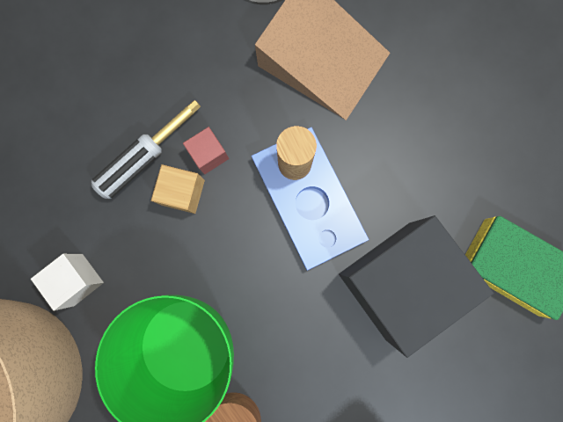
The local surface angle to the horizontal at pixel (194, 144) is 0°.
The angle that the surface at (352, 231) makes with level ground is 0°.
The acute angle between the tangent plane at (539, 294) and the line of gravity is 90°.
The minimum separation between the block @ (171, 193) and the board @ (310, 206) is 0.052 m.
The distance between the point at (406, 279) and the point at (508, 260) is 0.115 m.
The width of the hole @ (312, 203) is 0.033 m.
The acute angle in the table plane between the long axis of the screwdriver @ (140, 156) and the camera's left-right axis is 43°.
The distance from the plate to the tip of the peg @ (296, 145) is 0.064 m.
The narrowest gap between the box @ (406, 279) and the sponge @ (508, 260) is 0.011 m.
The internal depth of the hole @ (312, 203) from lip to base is 0.012 m.
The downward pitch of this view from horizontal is 83°.
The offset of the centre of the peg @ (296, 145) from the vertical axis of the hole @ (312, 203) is 0.042 m.
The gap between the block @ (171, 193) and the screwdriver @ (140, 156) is 0.016 m.
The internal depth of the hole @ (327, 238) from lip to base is 0.005 m.
